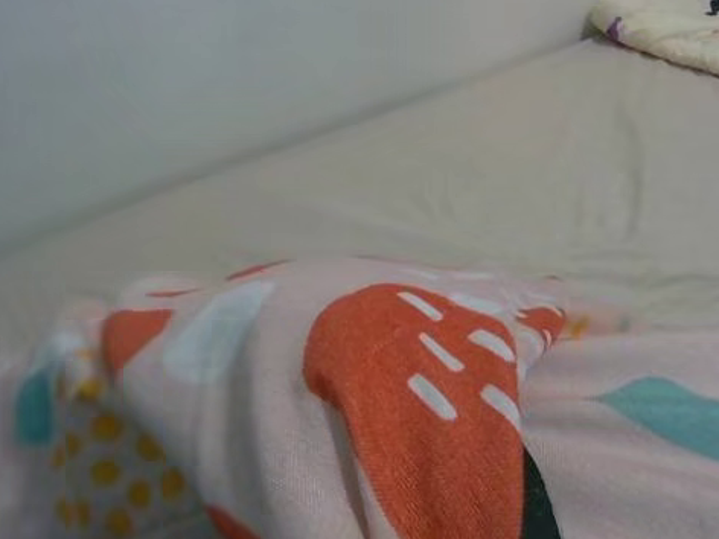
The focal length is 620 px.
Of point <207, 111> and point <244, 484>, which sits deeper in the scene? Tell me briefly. Of the two, point <207, 111> and point <244, 484>, the farther is point <207, 111>.
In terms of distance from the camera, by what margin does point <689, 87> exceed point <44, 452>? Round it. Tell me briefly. The difference in camera distance, point <689, 87> minus point <44, 452>, is 0.87 metres.
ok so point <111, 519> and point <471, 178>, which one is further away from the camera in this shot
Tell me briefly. In this photo, of point <111, 519> and point <471, 178>, the more distant one is point <471, 178>.
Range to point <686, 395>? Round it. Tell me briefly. In camera coordinates, point <686, 395> has a depth of 0.11 metres.
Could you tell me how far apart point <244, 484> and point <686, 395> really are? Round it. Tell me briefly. Going straight from point <244, 484> to point <686, 395> covers 0.08 metres.
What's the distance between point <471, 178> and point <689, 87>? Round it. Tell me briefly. Going straight from point <471, 178> to point <689, 87> covers 0.47 metres.
